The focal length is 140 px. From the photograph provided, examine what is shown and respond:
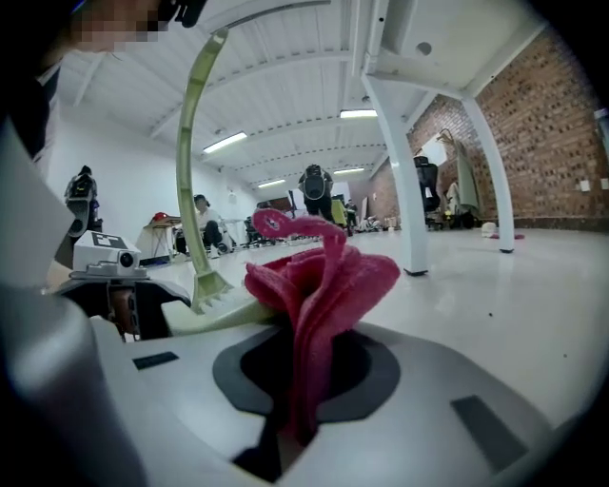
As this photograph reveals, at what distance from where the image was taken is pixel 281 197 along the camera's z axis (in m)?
6.666

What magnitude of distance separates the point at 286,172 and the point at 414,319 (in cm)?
642.1

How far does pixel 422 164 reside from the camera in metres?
1.607

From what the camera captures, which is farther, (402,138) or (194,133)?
(194,133)

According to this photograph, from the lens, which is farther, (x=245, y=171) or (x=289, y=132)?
(x=245, y=171)

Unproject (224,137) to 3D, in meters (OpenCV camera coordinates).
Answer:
(-2.154, -2.760, 2.886)

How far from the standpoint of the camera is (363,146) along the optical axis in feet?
13.418

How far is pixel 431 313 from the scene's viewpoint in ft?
0.577

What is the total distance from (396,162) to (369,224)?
15.509 feet

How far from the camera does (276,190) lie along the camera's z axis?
6380 mm

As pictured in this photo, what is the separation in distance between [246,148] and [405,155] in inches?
184.15

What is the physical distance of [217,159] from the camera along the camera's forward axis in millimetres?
3745

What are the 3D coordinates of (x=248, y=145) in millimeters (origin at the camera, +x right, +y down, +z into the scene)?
(-1673, -2831, 3444)

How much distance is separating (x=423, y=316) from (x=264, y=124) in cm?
415.6

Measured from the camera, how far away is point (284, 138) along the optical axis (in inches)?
135.92

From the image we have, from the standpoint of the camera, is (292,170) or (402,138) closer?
(402,138)

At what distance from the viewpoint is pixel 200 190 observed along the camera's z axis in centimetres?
342.3
